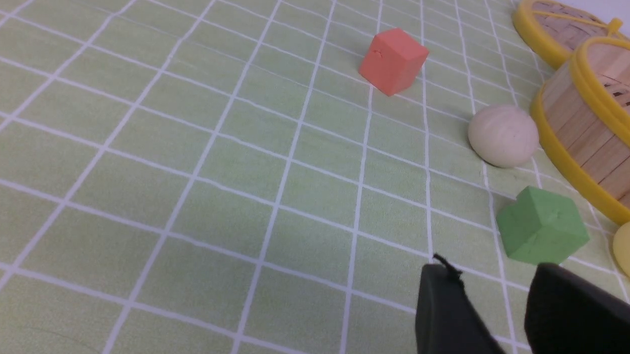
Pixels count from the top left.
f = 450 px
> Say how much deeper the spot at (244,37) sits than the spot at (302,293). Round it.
about 13 cm
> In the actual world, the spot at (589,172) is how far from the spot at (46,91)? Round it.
about 38 cm
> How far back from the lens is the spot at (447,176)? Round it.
about 32 cm
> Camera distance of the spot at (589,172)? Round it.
about 36 cm
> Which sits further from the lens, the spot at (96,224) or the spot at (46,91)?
the spot at (46,91)
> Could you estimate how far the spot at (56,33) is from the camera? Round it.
about 29 cm
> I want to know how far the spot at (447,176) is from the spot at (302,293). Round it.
about 15 cm
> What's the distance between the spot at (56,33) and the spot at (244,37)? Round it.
about 13 cm
